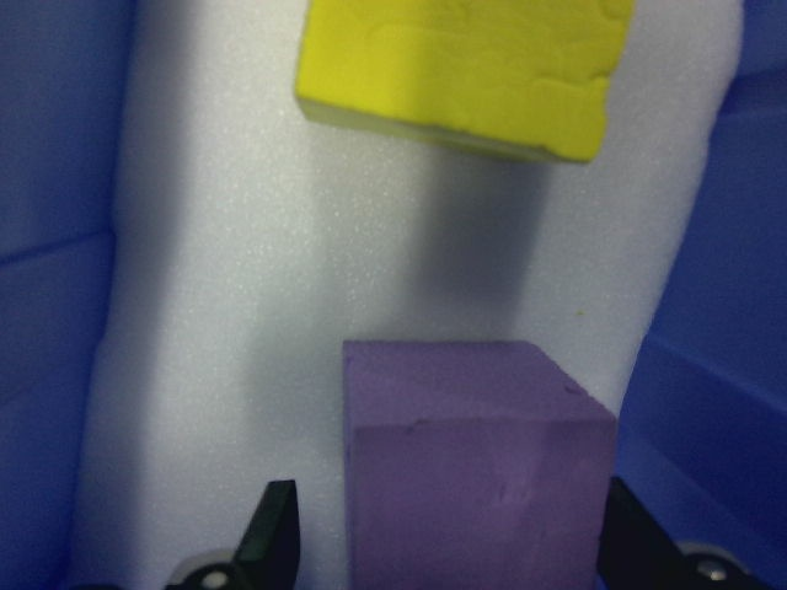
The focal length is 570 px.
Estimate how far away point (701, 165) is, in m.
0.18
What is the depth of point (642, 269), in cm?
18.4
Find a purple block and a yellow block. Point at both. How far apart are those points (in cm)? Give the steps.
Purple block: pixel (480, 467), depth ~ 12.6 cm
Yellow block: pixel (462, 69), depth ~ 10.7 cm
Difference across the image ~ 8.1 cm
Depth difference = 12.6 - 10.7 = 1.9 cm
Total distance = sqrt(difference across the image**2 + depth difference**2) = sqrt(8.1**2 + 1.9**2) = 8.3 cm
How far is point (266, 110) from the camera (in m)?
0.16
